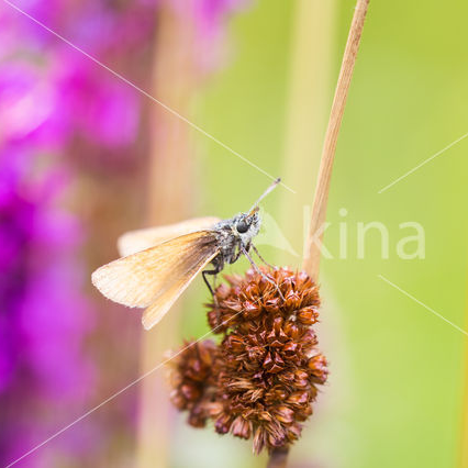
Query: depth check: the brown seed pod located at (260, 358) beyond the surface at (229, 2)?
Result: no
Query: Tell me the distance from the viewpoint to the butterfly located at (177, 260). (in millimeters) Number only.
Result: 92
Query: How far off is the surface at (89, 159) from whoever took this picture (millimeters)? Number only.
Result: 100
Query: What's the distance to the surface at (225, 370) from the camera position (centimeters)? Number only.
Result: 8.1
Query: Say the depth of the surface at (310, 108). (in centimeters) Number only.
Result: 11.7
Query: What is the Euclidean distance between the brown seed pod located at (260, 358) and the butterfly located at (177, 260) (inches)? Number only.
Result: 0.7
